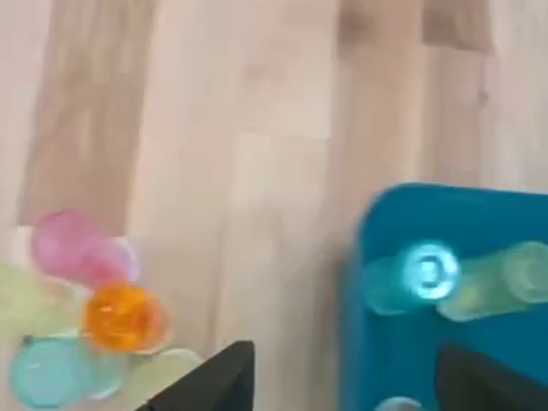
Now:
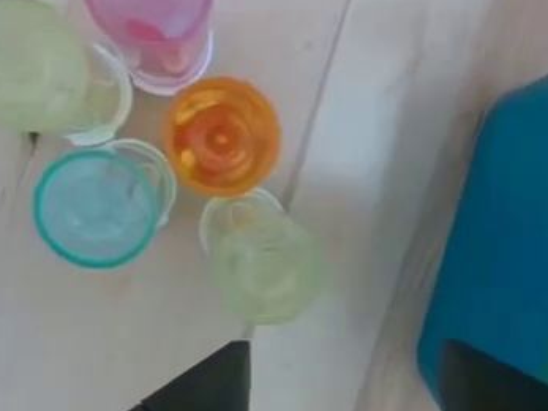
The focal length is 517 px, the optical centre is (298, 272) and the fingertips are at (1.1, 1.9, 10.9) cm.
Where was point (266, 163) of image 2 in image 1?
[154, 327]
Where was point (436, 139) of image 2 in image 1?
[309, 291]
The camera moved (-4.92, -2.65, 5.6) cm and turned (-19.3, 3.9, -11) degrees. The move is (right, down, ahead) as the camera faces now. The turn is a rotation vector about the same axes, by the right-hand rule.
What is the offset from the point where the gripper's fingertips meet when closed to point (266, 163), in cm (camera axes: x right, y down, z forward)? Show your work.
In image 1: (154, 327)
Lens distortion: small
With the camera's turn undone = (154, 327) rotated by (19.3, -3.9, 11) degrees = (119, 117)
Shift in x = 119 - 266 = -147 px
Pixels from centre = 119 - 298 = -179 px
Depth = (focal length * move right - pixels from centre * move ahead) / shift = (517 * (-4.92) - (-179) * 5.6) / (-147) = (-2543.64 - (-1002.4)) / (-147) = -1541.24 / (-147) = 10.5 cm
Right of the camera = (x - centre x) * depth / focal length = (266 - 298) * 10.5 / 517 = -0.6 cm
Down from the camera = (y - centre y) * depth / focal length = (163 - 272) * 10.5 / 517 = -2.2 cm
From the fingertips = (right, down, depth) - fingertips = (-0.6, -2.2, 10.5) - (1.1, 1.9, 10.9) = (-1.7, -4.1, -0.4) cm
Between the fingers? no
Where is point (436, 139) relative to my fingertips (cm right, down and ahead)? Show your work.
In image 1: (309, 291)
Lens distortion: small
With the camera's turn undone = (309, 291) rotated by (19.3, -3.9, 11) degrees = (287, 111)
Shift in x = 287 - 436 = -149 px
Pixels from centre = 287 - 298 = -11 px
Depth = (focal length * move right - pixels from centre * move ahead) / shift = (517 * (-4.92) - (-11) * 5.6) / (-149) = (-2543.64 - (-61.6)) / (-149) = -2482.04 / (-149) = 16.7 cm
Right of the camera = (x - centre x) * depth / focal length = (436 - 298) * 16.7 / 517 = 4.5 cm
Down from the camera = (y - centre y) * depth / focal length = (139 - 272) * 16.7 / 517 = -4.3 cm
From the fingertips = (right, down, depth) - fingertips = (4.5, -4.3, 16.7) - (1.1, 1.9, 10.9) = (3.4, -6.2, 5.8) cm
Between the fingers? no
